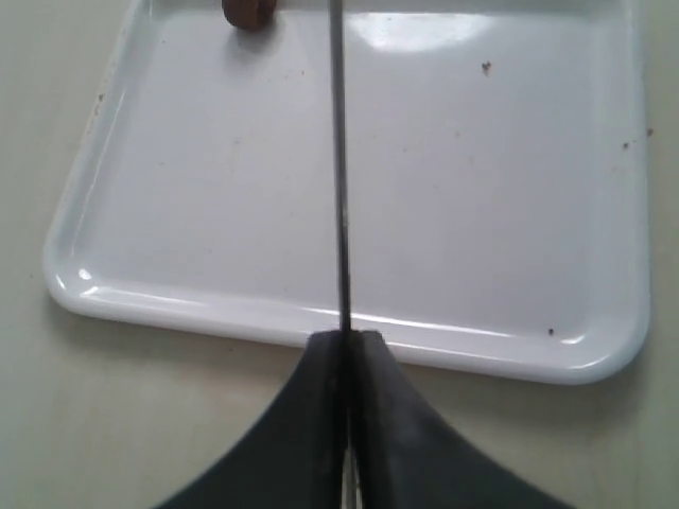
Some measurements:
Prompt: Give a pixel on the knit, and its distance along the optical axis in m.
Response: I don't see any knit in this image.

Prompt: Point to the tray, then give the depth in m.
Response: 477,212, 0.225 meters

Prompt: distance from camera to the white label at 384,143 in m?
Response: I can't tell, because I don't see any white label.

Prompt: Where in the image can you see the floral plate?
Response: No floral plate in view, so I can't say.

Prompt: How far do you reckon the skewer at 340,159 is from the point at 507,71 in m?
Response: approx. 0.089 meters

